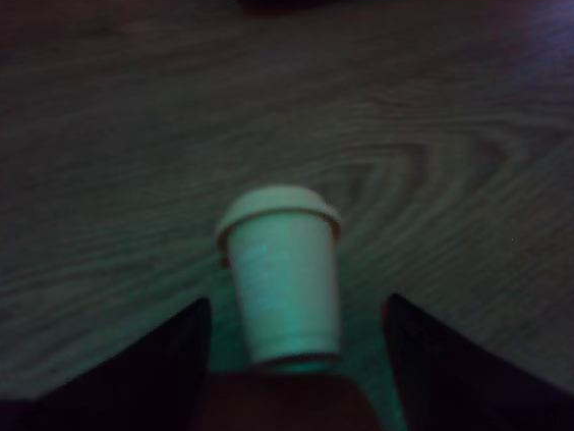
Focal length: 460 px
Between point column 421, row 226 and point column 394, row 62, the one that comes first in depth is point column 421, row 226.
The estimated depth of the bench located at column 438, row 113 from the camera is 202 millimetres.
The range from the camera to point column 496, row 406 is 74 millimetres.
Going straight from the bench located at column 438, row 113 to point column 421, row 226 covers 67 millimetres.
